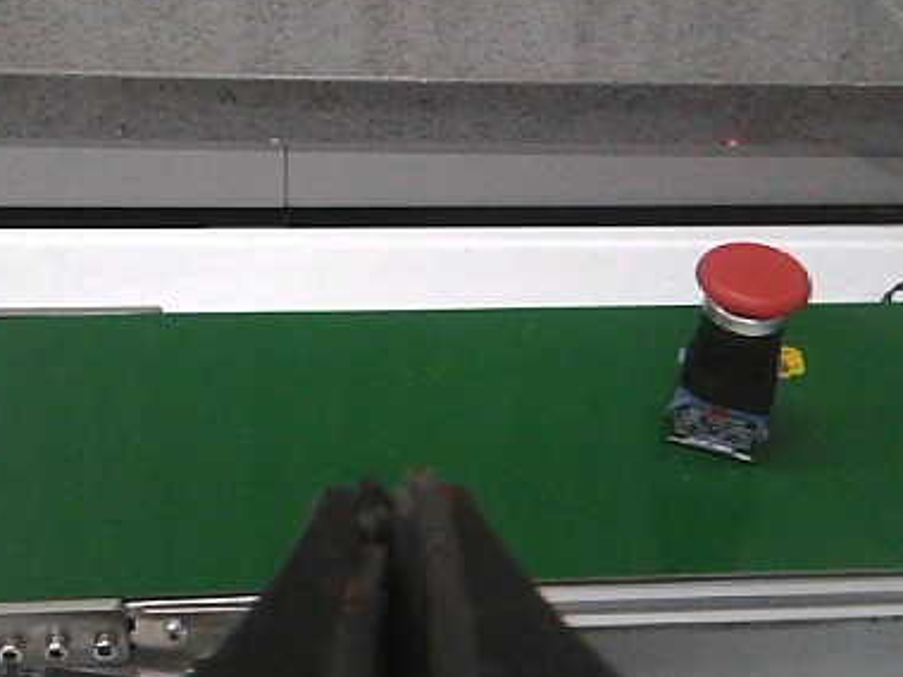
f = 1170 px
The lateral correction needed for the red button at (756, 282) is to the right.
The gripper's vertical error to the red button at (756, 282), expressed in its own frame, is 7 cm down.
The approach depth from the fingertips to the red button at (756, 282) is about 30 cm.
